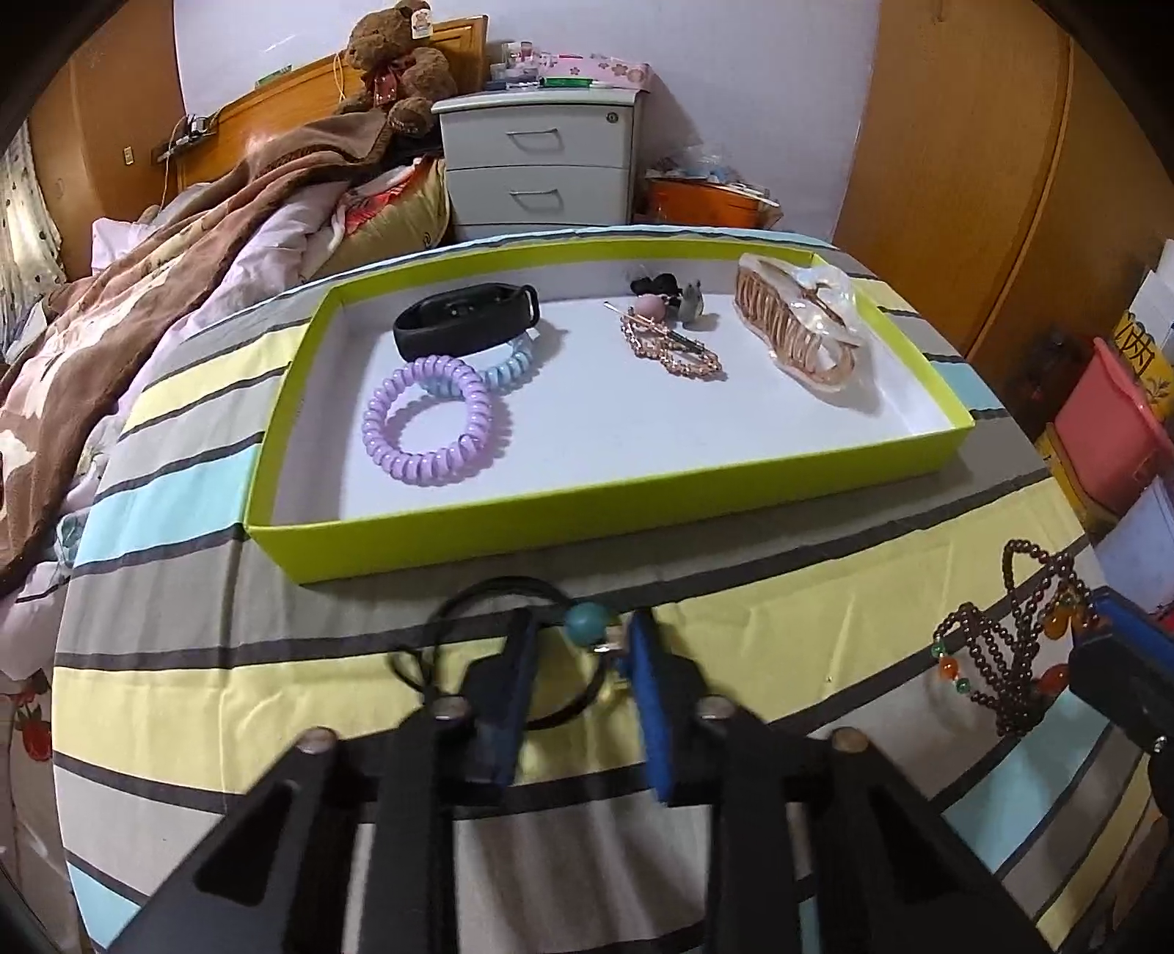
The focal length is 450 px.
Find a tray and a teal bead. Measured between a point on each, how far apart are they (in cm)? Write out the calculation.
Tray: pixel (605, 445), depth ≈ 16.3 cm
Teal bead: pixel (585, 624), depth ≈ 11.5 cm
Difference in the image plane ≈ 5.3 cm
Depth difference = 16.3 - 11.5 = 4.8 cm
Total distance = sqrt(difference in the image plane^2 + depth difference^2) = sqrt(5.3^2 + 4.8^2) = 7.2 cm
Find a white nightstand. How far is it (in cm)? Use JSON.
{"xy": [527, 157], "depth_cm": 69.6}
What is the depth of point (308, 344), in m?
0.16
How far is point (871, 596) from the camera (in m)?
0.13
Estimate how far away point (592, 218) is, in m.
0.80
